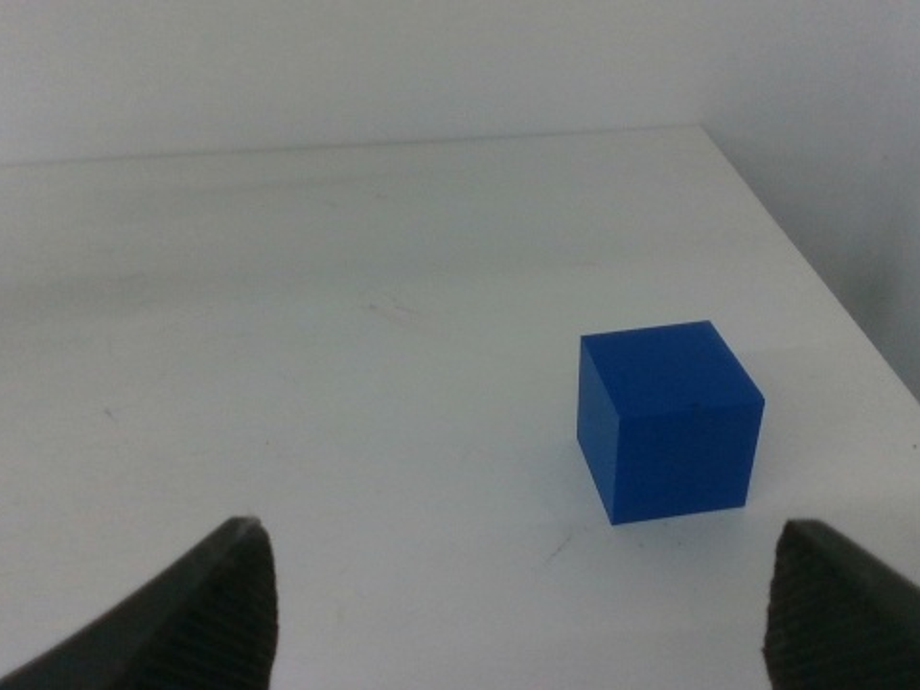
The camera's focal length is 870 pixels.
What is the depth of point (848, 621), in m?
0.096
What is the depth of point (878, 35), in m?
0.617
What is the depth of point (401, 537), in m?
0.312
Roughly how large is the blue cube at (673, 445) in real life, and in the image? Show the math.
Physical span: about 6.9 cm
Opposite edges: (658, 327), (683, 513)
Span in the image = sqrt((683 - 658)^2 + (513 - 327)^2) = 188 px
